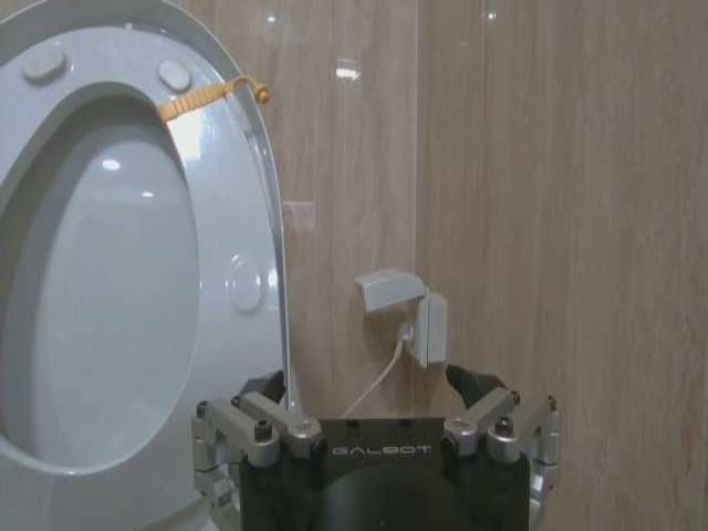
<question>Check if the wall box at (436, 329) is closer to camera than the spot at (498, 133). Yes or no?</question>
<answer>No</answer>
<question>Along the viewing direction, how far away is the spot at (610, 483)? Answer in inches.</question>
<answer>Around 13.1 in</answer>
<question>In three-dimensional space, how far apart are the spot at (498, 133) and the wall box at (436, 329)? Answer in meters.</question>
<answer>Around 0.257 m</answer>
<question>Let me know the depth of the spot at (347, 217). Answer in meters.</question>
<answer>Around 0.731 m</answer>
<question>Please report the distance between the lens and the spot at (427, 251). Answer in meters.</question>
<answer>Around 0.742 m</answer>
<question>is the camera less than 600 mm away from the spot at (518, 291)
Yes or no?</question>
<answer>Yes</answer>
